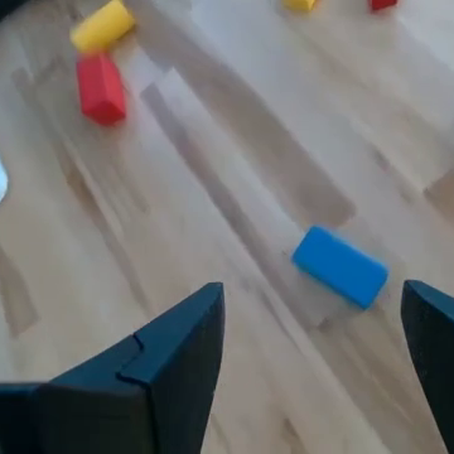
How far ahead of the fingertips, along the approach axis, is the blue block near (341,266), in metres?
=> Approximately 0.154 metres.
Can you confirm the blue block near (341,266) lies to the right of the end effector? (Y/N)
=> Y
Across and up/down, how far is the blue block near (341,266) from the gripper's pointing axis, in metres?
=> Right by 0.031 metres and down by 0.065 metres.
